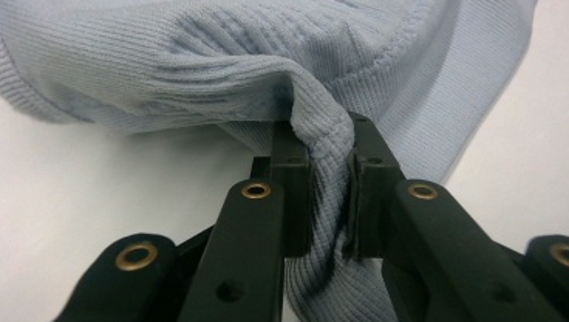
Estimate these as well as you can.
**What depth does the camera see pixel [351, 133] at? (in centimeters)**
9.5 cm.

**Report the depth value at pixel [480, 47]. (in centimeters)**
16.8 cm.

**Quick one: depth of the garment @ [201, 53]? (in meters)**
0.093 m.

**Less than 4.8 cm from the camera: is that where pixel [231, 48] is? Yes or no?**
No.

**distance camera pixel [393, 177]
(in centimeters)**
8.1 cm.

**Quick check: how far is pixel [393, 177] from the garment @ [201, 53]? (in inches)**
2.4 in.

